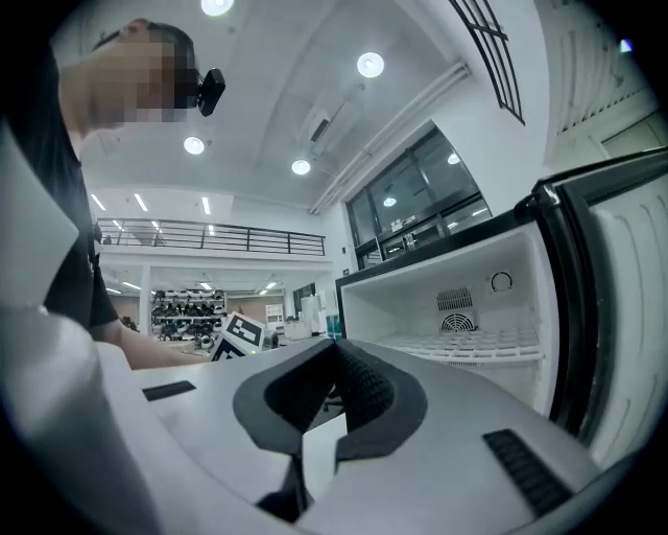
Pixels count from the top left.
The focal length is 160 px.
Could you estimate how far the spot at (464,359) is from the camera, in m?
0.217

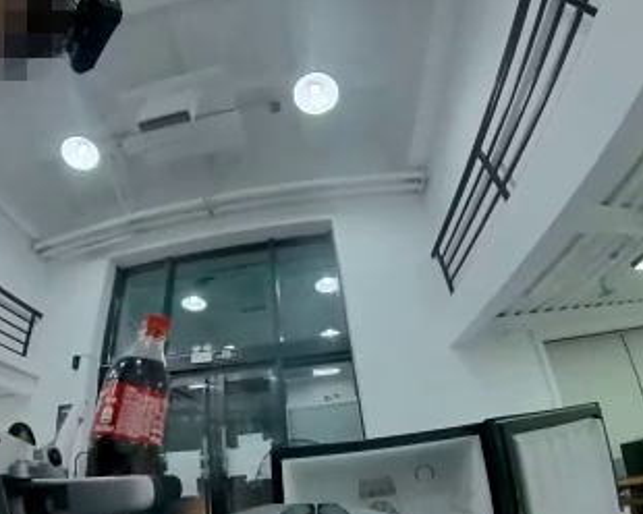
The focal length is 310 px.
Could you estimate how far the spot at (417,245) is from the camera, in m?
4.915

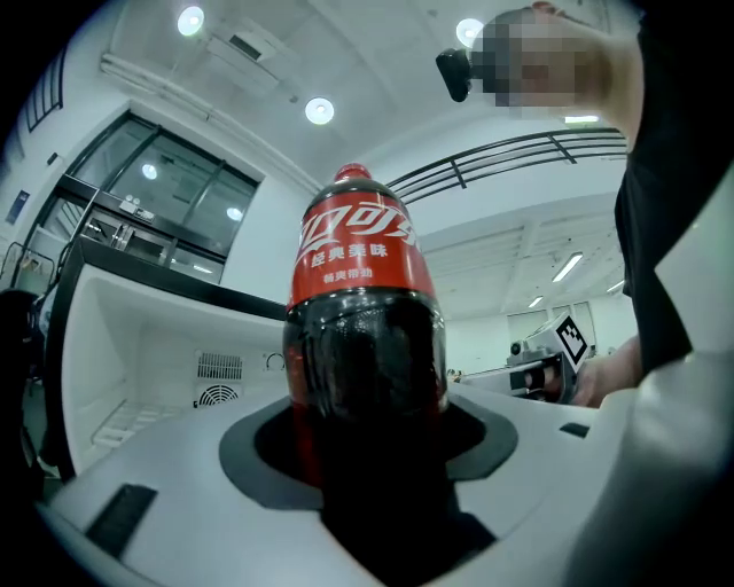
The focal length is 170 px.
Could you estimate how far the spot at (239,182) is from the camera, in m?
3.070

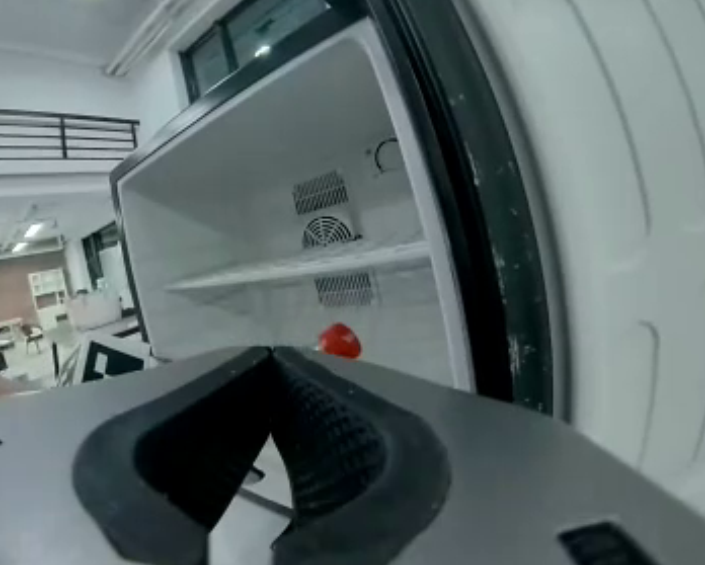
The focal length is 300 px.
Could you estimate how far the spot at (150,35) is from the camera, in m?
3.437

